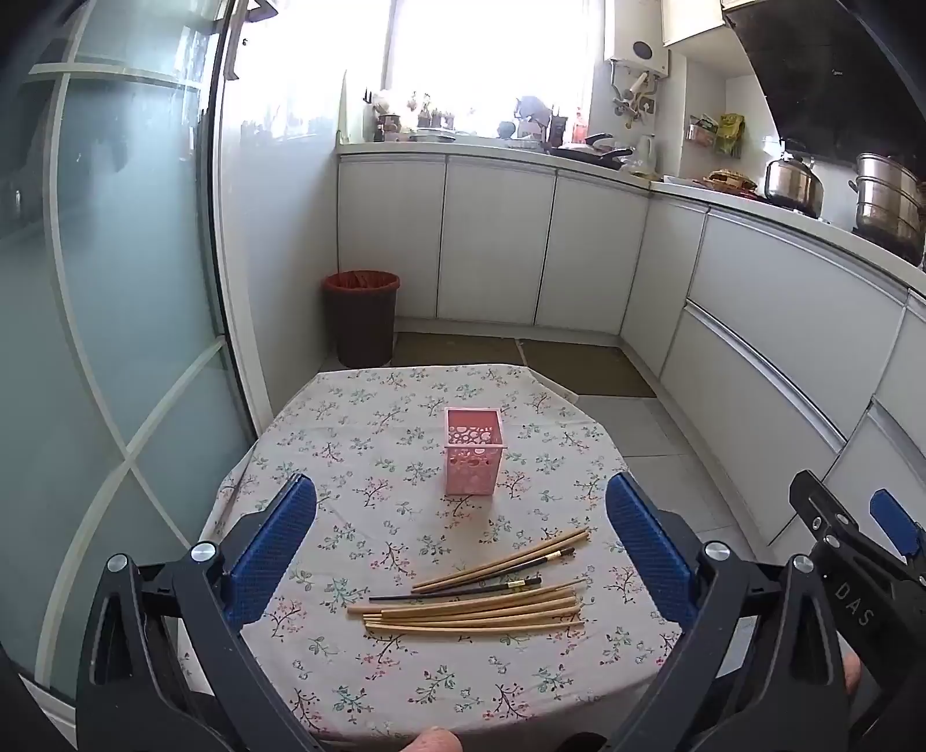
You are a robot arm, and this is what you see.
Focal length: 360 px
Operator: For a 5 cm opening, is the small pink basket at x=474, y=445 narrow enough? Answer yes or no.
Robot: no
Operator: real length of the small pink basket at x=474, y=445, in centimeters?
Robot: I'd put the small pink basket at x=474, y=445 at 12.1 cm.
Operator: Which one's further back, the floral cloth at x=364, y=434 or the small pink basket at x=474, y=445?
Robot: The floral cloth is further.
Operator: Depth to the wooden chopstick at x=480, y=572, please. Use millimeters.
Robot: Somewhere near 375 mm.
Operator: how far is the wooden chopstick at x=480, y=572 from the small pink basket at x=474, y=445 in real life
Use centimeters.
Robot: Somewhere around 15.7 cm.
